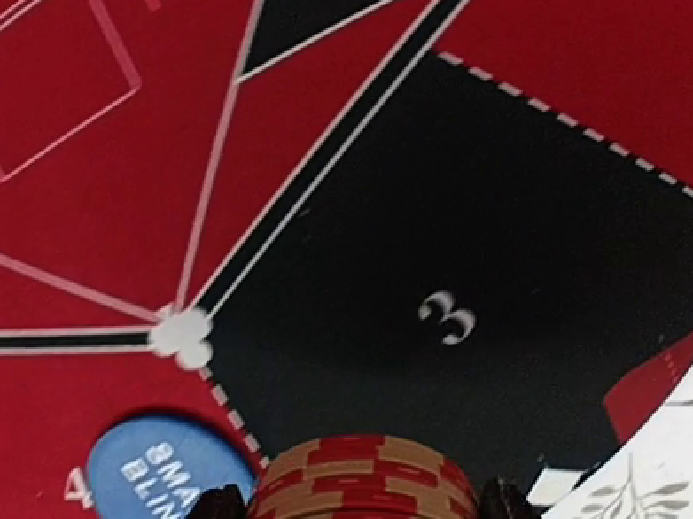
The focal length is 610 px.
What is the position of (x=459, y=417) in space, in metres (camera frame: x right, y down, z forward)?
(0.028, 0.040, 0.147)

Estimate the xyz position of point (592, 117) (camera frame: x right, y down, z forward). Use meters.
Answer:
(0.057, -0.032, 0.130)

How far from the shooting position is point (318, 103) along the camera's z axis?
5.17 inches

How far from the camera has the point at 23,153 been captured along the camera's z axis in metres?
0.14

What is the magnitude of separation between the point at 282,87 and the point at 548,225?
6.9 centimetres

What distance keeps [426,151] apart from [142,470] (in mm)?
109

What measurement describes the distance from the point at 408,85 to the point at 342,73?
1.5 cm

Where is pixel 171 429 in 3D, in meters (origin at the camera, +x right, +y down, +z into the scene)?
(-0.044, 0.044, 0.146)

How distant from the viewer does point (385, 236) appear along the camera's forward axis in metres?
0.14

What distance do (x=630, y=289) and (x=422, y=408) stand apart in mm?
59

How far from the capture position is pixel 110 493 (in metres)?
0.15

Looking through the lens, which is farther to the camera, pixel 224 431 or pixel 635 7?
pixel 224 431

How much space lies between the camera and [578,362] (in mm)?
144

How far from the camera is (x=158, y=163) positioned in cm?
13.5

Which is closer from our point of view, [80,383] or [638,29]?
[638,29]

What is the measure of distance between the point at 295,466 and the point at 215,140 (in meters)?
0.08

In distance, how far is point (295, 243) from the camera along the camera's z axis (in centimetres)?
13.8

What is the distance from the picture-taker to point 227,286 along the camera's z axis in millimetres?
141

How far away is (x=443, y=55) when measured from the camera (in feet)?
0.42

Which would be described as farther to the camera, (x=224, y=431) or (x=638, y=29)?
(x=224, y=431)

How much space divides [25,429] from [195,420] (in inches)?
2.09
